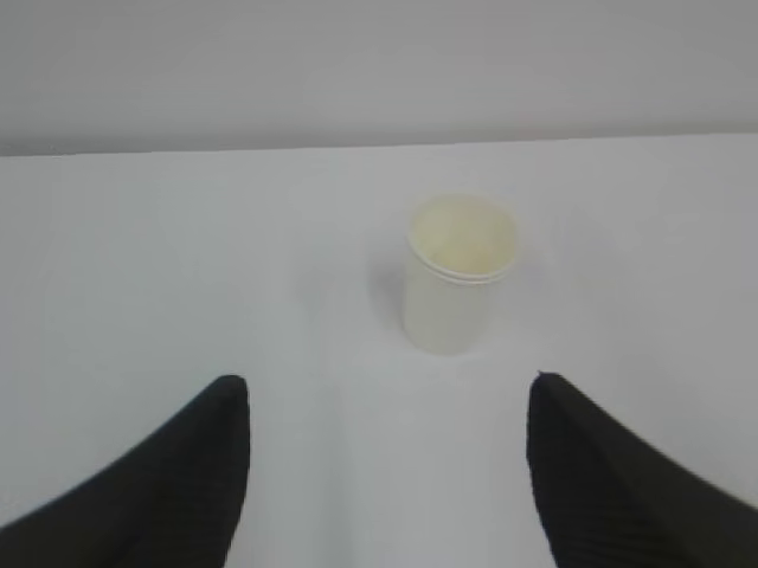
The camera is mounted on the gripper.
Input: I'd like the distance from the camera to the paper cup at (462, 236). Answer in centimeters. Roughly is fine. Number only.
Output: 36
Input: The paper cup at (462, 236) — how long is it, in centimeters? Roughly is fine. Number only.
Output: 10
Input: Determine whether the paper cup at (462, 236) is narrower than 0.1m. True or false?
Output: True.
